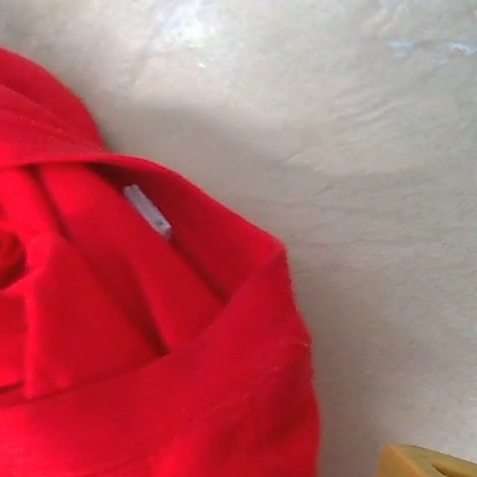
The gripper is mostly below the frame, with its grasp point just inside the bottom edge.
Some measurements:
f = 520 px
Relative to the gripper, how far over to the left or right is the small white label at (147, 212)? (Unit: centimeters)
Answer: Left by 1.2 centimeters.
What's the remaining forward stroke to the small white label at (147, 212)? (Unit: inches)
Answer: 3.8 inches.
